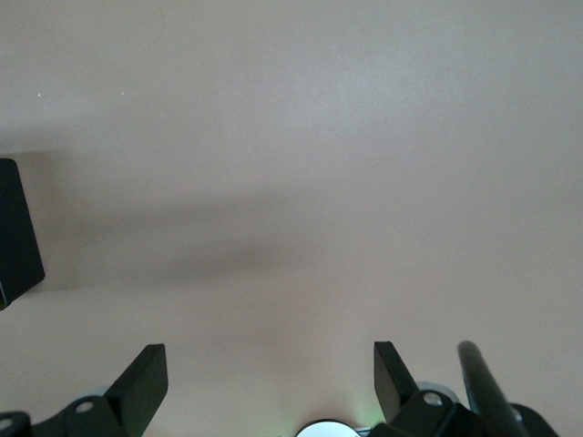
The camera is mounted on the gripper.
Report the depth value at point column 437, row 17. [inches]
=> 21.1 inches
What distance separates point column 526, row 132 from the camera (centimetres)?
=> 57.3 centimetres
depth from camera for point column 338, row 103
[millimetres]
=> 568 millimetres
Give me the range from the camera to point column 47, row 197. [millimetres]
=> 612 millimetres
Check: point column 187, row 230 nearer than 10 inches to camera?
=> Nope
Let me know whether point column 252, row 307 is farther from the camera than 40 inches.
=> Nope
